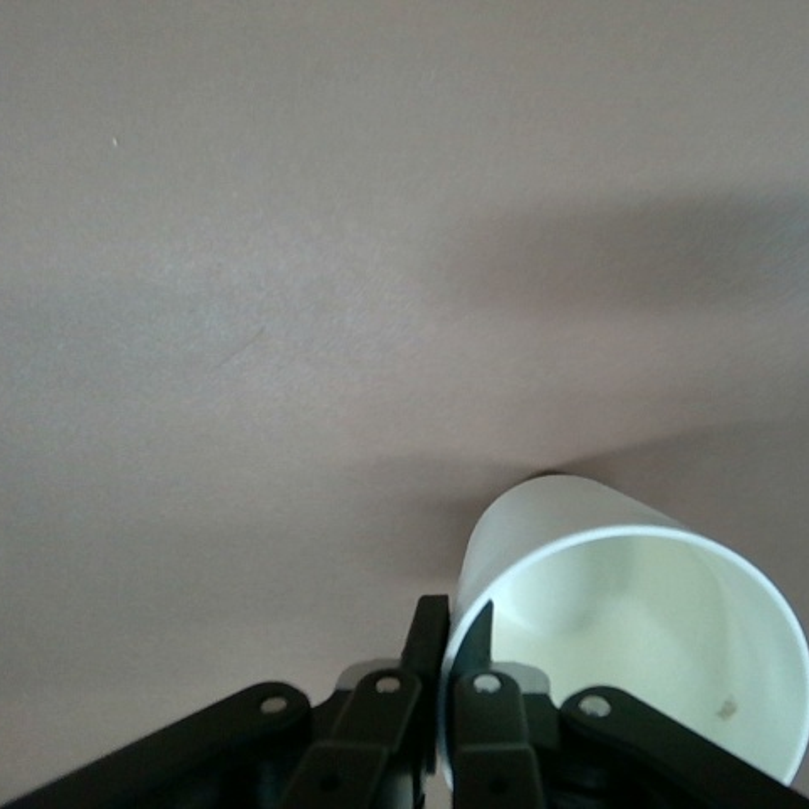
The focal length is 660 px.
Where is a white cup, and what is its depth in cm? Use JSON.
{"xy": [607, 594], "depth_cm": 21.5}
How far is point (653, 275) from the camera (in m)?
0.20
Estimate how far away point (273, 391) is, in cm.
20.9
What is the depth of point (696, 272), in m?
0.20
